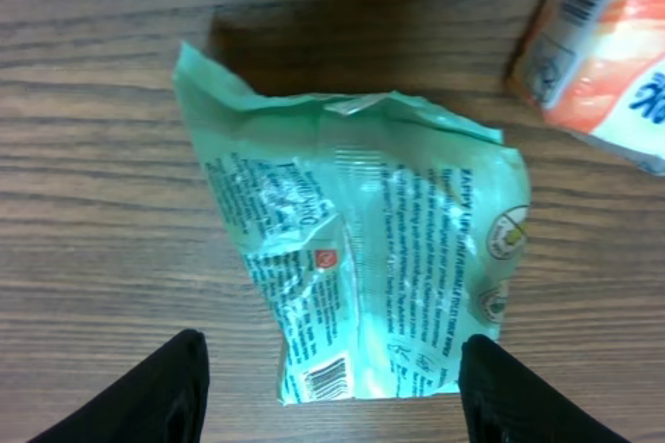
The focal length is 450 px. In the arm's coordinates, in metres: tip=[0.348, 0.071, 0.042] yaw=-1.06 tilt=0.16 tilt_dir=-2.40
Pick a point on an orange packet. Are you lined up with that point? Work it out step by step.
Orange packet: at (651, 70)
Spot straight below the gripper: (332, 218)
Offset right in the picture ≈ 0.059 m
Offset up in the picture ≈ 0.054 m
Picture right, in the arm's axes = (cos(yaw), sin(yaw)) = (cos(-1.06), sin(-1.06)) = (0.489, -0.872)
Picture up, in the arm's axes = (-sin(yaw), cos(yaw)) = (0.872, 0.489)
Move = offset right × picture right + offset up × picture up = 0.059 × (0.489, -0.872) + 0.054 × (0.872, 0.489) = (0.076, -0.025) m
Target = tip + move = (0.348, 0.071) + (0.076, -0.025) = (0.424, 0.046) m
Length of the move = √(0.076² + (-0.025)²) = 0.080 m
Lined up (within 0.02 m)? 0.080 ≥ 0.02, so no
